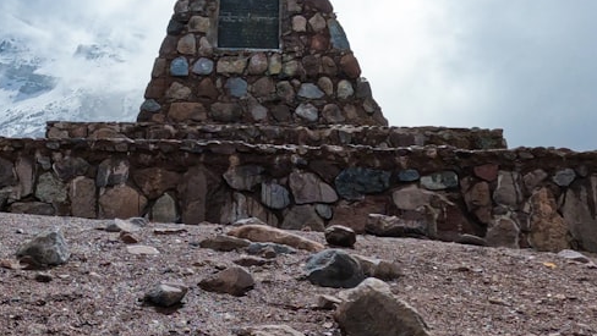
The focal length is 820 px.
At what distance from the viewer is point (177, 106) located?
10.7m

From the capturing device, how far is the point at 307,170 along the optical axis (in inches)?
246

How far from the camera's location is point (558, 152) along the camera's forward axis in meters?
6.38

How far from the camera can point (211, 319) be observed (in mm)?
2989

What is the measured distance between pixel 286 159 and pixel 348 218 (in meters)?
0.63

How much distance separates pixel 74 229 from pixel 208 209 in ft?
6.03

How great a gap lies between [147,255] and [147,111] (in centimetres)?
713

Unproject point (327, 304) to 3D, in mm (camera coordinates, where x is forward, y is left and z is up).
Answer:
(3218, -101, -519)

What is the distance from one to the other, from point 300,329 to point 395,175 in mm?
3453

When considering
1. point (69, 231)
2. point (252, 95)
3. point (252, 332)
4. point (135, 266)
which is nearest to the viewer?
point (252, 332)

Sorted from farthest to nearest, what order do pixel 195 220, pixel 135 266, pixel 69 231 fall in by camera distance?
1. pixel 195 220
2. pixel 69 231
3. pixel 135 266

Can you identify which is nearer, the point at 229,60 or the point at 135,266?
the point at 135,266

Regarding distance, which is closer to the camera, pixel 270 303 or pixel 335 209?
pixel 270 303

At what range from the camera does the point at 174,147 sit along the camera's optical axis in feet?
20.2

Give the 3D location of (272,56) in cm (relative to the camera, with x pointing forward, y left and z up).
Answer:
(1106, 36, 151)

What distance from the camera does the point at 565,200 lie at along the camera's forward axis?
20.9ft

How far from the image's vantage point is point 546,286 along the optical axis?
4.08 meters

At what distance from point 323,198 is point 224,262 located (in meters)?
2.54

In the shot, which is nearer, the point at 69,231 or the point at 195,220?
the point at 69,231

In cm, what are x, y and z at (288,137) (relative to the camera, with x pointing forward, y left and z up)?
(796, 11, 30)

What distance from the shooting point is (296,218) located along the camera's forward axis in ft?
20.4

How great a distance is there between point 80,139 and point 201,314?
3630mm

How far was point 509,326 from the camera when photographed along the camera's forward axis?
3353 mm
